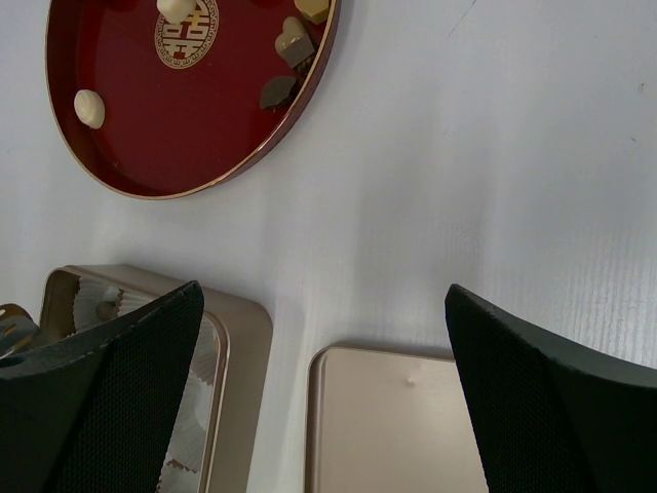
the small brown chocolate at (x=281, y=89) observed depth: 28.9cm
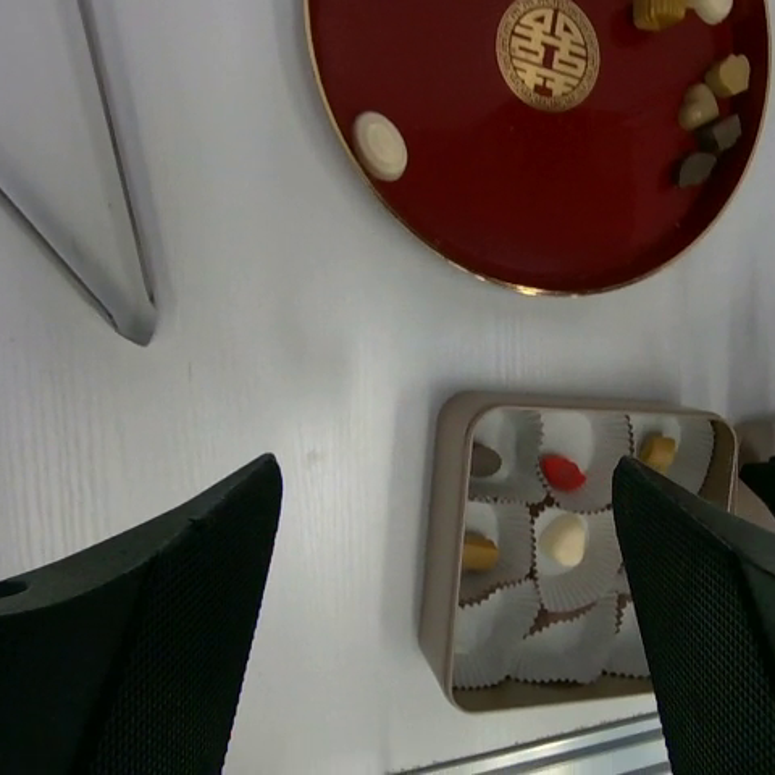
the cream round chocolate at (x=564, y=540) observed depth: 41.6cm
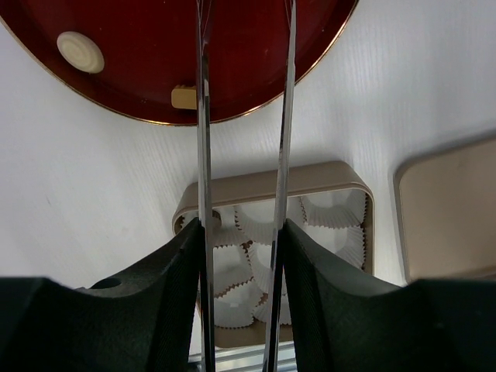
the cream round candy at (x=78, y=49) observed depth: 25.0cm
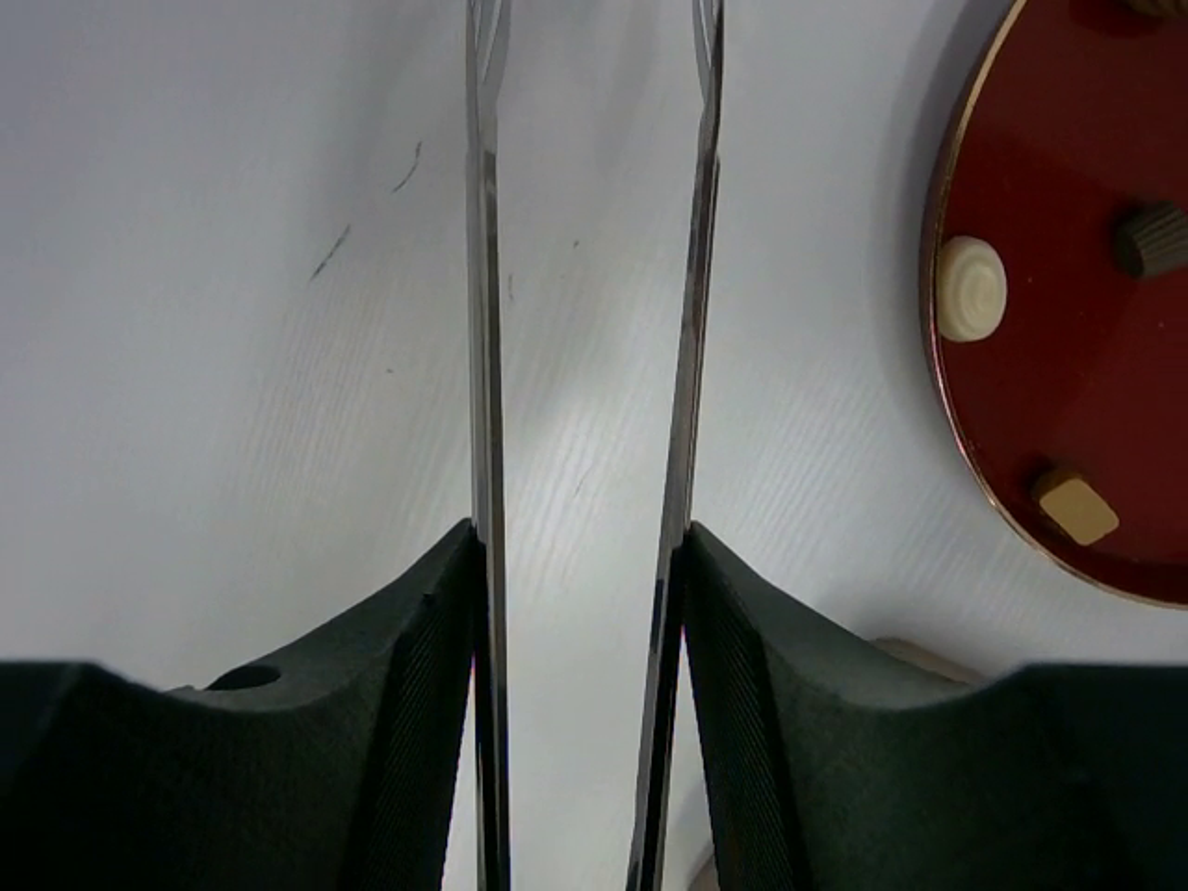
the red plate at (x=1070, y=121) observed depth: 26.0cm
